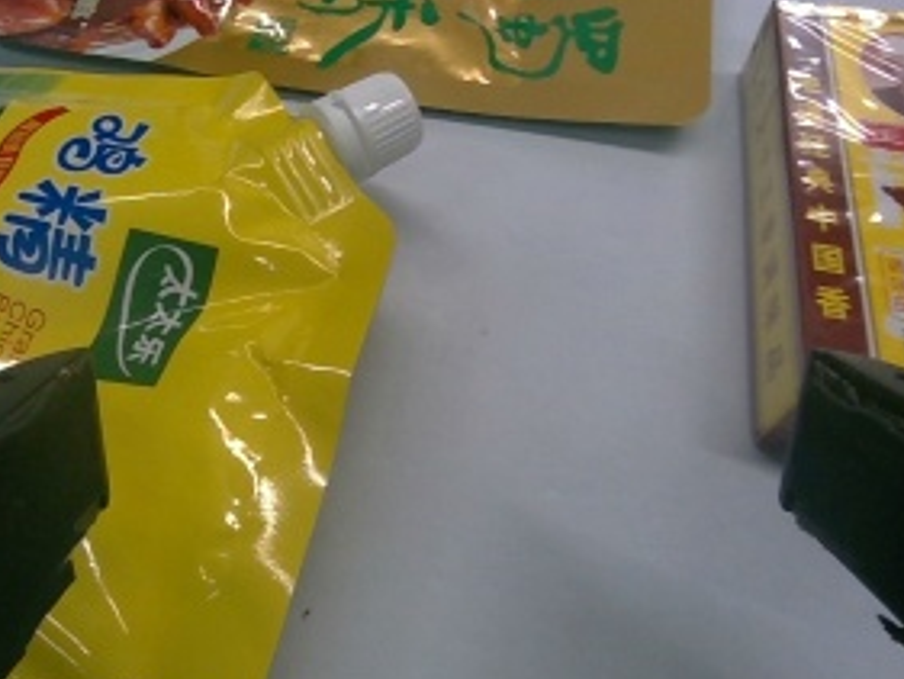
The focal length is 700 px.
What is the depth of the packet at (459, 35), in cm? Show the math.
Real size ≈ 21.3 cm
Edges: (1, 35), (709, 35)
Size in pixels = 709 - 1 = 708 px
Depth = focal length * real size / size in pixels = 700 * 21.3 / 708 = 21.1 cm
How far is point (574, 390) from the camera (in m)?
0.152
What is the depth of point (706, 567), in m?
0.132
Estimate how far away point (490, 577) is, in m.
0.132
